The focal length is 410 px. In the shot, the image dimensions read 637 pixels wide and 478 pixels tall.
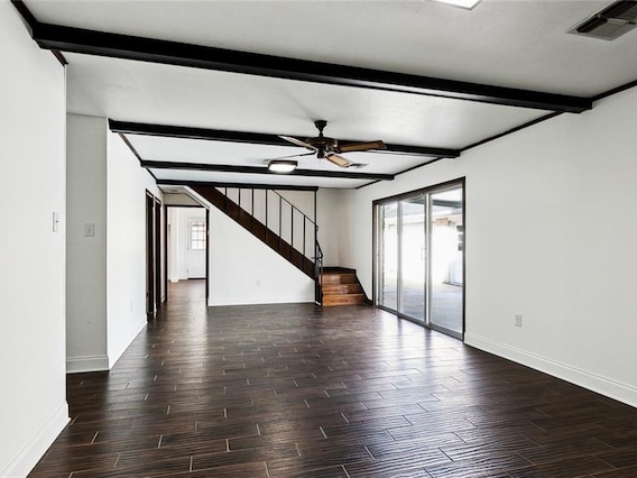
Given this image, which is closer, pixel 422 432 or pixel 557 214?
pixel 422 432

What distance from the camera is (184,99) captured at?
3659mm

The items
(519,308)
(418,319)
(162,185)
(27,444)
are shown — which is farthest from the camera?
(162,185)

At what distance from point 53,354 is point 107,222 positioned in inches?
68.3

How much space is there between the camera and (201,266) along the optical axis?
1470 cm

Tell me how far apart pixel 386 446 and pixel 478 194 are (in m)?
3.57

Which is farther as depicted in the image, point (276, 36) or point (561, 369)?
point (561, 369)

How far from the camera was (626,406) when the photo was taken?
126 inches

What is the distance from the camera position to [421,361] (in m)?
4.47

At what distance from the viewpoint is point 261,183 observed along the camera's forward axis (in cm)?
854

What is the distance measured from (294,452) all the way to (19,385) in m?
1.57

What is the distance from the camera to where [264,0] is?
215 centimetres

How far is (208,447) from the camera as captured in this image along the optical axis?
102 inches

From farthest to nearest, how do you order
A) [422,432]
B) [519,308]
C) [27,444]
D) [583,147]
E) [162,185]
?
[162,185], [519,308], [583,147], [422,432], [27,444]

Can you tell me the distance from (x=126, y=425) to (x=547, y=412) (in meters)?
3.09

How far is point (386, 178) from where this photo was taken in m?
7.52

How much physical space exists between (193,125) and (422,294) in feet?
14.5

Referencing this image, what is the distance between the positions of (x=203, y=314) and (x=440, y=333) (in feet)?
13.4

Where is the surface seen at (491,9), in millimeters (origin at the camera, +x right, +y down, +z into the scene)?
(941, -1244, 2223)

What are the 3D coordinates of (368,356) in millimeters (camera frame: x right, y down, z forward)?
(570, 1332, 4682)

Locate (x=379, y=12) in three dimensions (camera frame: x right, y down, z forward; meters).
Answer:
(0.34, -1.24, 2.26)

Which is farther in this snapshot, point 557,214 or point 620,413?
point 557,214

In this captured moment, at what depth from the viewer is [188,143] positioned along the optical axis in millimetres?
5223
